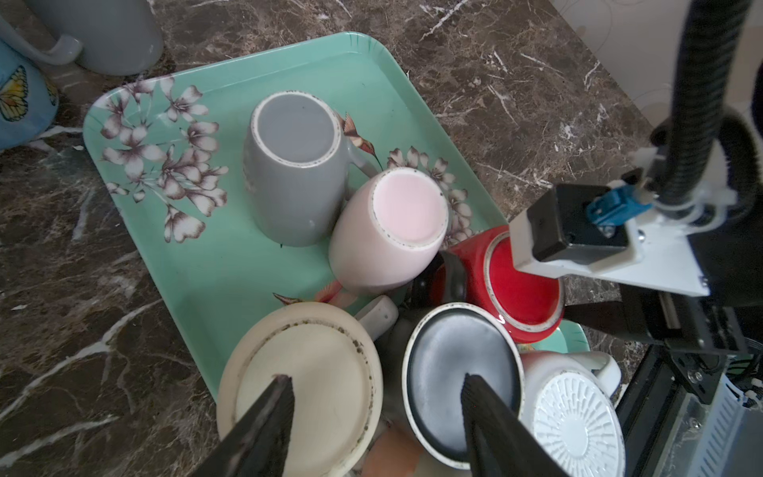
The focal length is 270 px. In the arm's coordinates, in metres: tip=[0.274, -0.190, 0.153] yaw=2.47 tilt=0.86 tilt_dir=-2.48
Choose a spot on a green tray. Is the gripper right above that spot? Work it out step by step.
Green tray: pixel (215, 264)
Spot straight below the gripper: (356, 376)
Error right in the image ≈ -0.101 m
Error up in the image ≈ 0.073 m
Image right, in the arm's axes = (cos(yaw), sin(yaw)) = (cos(2.47), sin(2.47)) = (-0.783, 0.622)
Image up, in the arm's axes = (-sin(yaw), cos(yaw)) = (-0.622, -0.783)
Move = error right × image right + error up × image up = -0.101 × (-0.783, 0.622) + 0.073 × (-0.622, -0.783) = (0.034, -0.120) m
New position = tip + move = (0.274, -0.190) + (0.034, -0.120) = (0.308, -0.310) m
Distance to move = √(0.034² + (-0.120)²) = 0.125 m
Lined up (within 0.02 m)? 0.125 ≥ 0.02, so no
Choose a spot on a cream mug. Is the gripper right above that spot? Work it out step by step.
Cream mug: pixel (305, 380)
Spot straight below the gripper: (356, 376)
Error right in the image ≈ -0.024 m
Error up in the image ≈ 0.000 m
Image right, in the arm's axes = (cos(yaw), sin(yaw)) = (cos(2.47), sin(2.47)) = (-0.783, 0.622)
Image up, in the arm's axes = (-sin(yaw), cos(yaw)) = (-0.622, -0.783)
Move = error right × image right + error up × image up = -0.024 × (-0.783, 0.622) + 0.000 × (-0.622, -0.783) = (0.019, -0.015) m
New position = tip + move = (0.274, -0.190) + (0.019, -0.015) = (0.293, -0.205) m
Distance to move = √(0.019² + (-0.015)²) = 0.024 m
Lined up (within 0.02 m)? 0.024 ≥ 0.02, so no
